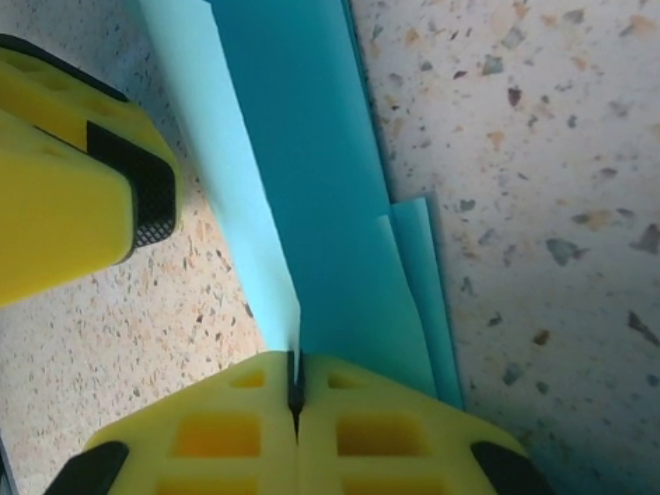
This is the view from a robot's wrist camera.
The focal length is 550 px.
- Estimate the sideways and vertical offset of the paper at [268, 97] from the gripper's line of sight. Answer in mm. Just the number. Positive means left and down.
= 6, -37
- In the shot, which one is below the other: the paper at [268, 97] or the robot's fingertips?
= the robot's fingertips
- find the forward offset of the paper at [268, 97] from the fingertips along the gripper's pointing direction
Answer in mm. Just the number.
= 42
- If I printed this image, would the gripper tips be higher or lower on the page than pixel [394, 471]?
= higher
